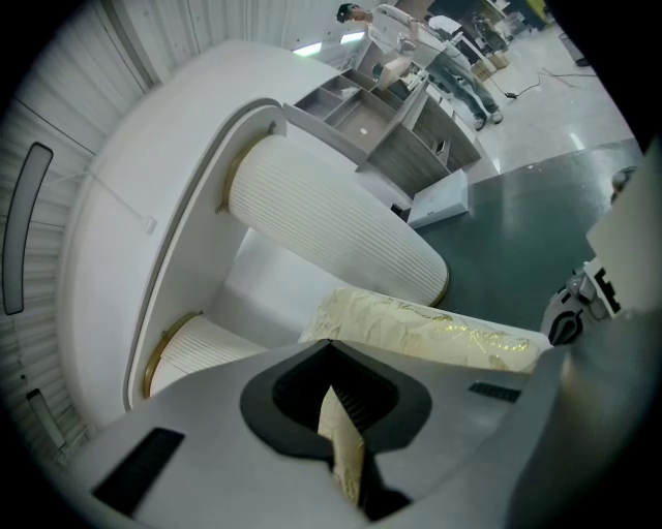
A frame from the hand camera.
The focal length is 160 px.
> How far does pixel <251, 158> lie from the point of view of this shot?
29.5 centimeters
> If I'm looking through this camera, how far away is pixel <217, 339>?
44.7 centimeters
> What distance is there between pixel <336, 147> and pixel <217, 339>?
119.0 centimeters
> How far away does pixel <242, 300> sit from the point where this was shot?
76.7 centimeters
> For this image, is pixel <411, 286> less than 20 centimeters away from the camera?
no
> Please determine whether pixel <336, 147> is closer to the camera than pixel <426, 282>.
no
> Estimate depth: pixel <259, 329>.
79.4 centimeters
